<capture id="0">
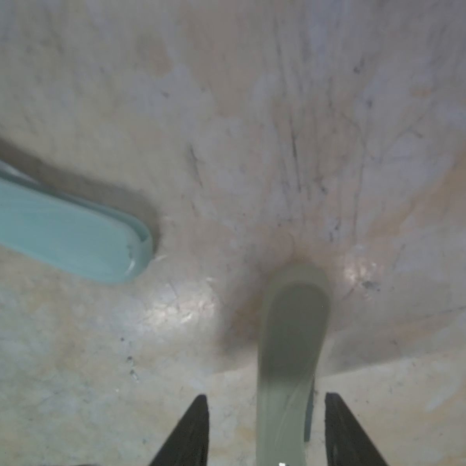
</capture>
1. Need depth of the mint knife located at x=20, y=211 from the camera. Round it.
~7 centimeters
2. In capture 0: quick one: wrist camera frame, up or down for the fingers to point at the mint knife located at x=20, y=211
up
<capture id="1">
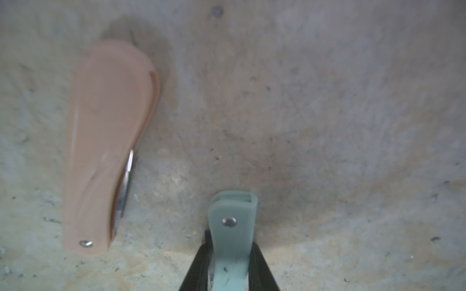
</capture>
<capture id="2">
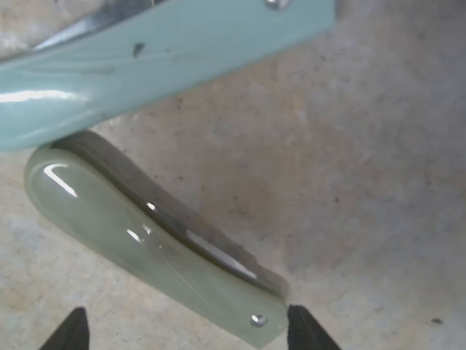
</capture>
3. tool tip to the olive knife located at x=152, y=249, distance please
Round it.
~2 centimeters
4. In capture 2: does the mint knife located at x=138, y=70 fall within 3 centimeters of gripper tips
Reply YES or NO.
NO
